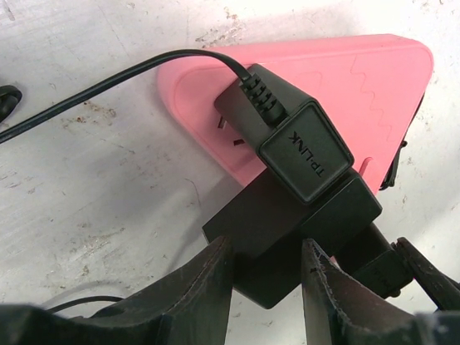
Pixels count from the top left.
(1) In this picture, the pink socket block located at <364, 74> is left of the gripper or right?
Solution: Right.
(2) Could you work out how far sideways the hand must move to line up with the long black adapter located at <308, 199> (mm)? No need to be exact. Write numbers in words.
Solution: Sixteen millimetres right.
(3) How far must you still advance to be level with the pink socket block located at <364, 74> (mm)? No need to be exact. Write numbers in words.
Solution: Eighty millimetres.
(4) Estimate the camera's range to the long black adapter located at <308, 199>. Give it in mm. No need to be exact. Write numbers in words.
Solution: One hundred thirty-two millimetres.
